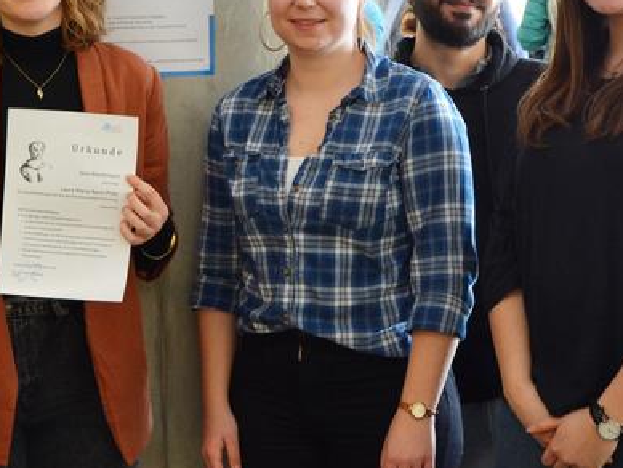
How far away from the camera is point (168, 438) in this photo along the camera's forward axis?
3.04 meters

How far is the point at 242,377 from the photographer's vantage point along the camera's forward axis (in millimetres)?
2556

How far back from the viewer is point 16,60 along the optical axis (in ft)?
7.91

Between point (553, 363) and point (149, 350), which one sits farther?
point (149, 350)

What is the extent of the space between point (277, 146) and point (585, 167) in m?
0.58

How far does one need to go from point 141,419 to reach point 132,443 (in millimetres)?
51

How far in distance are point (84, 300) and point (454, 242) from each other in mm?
676

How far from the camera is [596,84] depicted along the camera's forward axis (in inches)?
90.5

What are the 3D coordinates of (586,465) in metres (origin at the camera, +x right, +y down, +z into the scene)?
(0.45, 0.38, 2.27)

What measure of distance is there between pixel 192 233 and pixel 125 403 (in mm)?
606

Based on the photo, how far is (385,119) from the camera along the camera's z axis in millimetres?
2474

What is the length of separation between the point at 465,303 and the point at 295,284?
31cm

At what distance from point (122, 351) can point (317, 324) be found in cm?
36

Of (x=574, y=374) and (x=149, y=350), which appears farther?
(x=149, y=350)

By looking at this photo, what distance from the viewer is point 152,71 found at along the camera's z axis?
254cm

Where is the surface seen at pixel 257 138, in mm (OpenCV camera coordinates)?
(-103, -181, 2539)

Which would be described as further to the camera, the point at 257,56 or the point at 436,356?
the point at 257,56

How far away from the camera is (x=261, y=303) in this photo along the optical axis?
8.22 ft

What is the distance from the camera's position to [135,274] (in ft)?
8.27

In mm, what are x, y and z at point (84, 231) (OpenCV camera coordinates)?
(-408, -4, 2383)

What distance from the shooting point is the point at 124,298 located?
2471 millimetres
